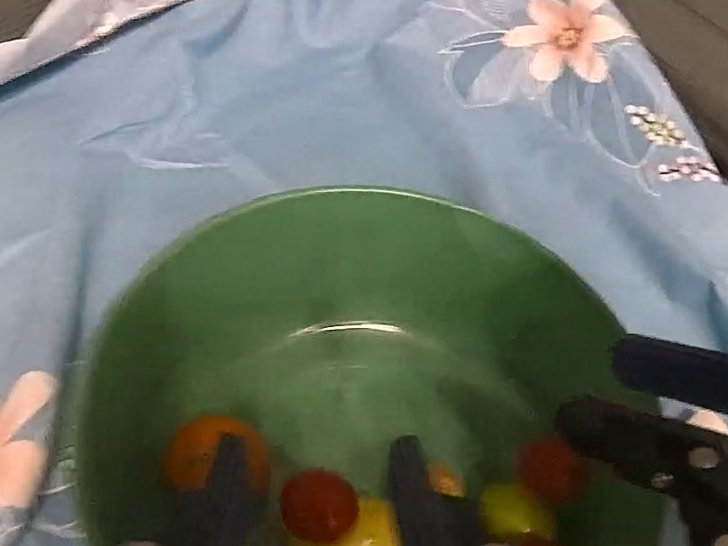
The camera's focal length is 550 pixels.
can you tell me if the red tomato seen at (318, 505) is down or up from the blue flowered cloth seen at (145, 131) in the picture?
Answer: down
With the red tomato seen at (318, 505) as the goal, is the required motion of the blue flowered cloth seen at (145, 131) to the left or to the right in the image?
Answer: right
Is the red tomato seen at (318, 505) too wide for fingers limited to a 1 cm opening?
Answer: Yes.
